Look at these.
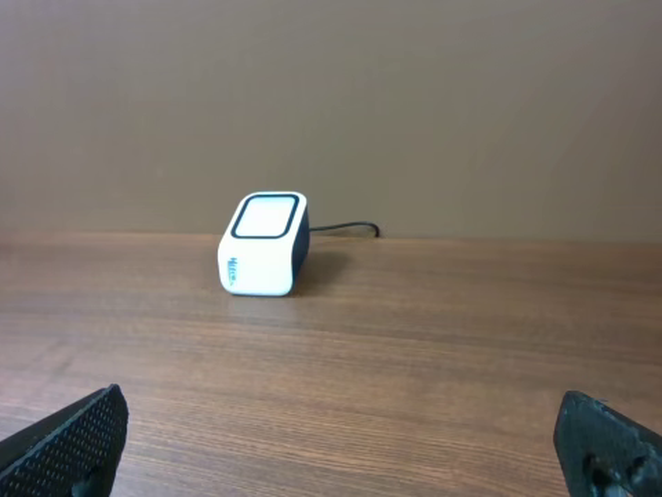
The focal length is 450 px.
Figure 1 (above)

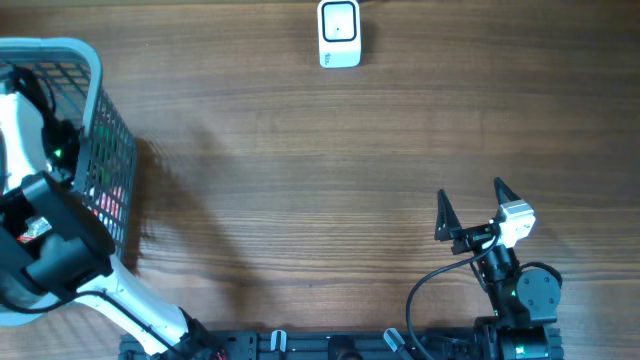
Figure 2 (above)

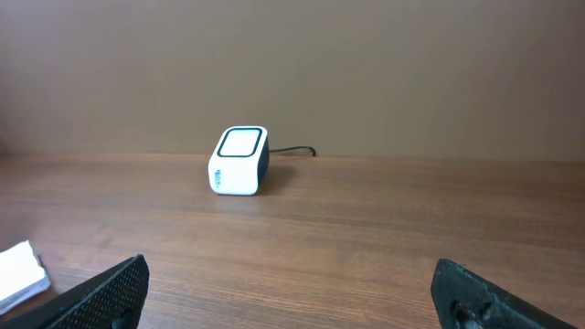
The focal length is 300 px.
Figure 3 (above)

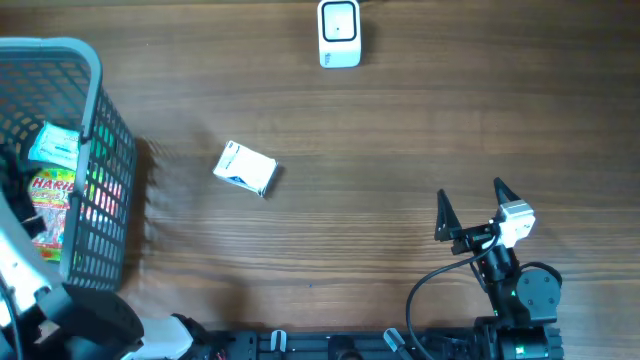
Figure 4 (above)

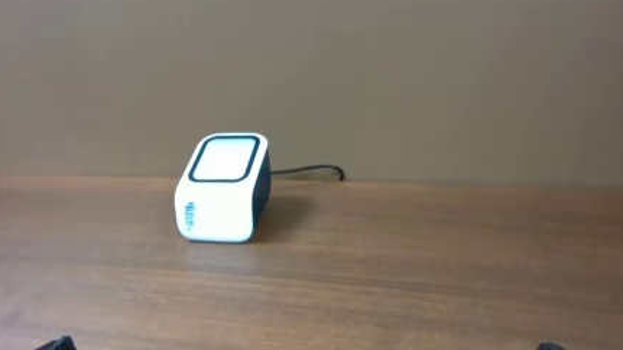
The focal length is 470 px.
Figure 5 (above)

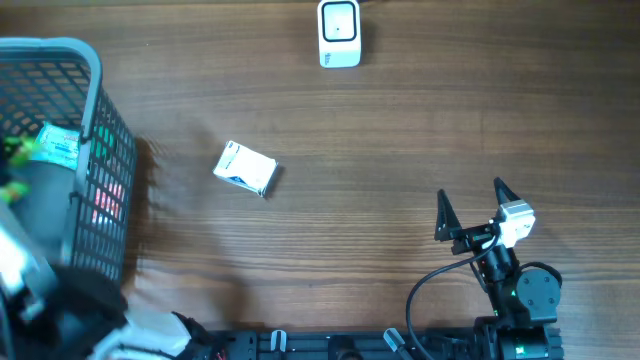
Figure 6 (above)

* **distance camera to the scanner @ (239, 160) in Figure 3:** 507 mm
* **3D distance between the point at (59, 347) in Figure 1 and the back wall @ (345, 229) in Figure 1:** 383 mm
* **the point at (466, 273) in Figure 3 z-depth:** 79 mm
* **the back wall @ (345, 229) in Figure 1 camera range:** 663 mm
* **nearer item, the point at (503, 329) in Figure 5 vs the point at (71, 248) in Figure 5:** the point at (503, 329) in Figure 5
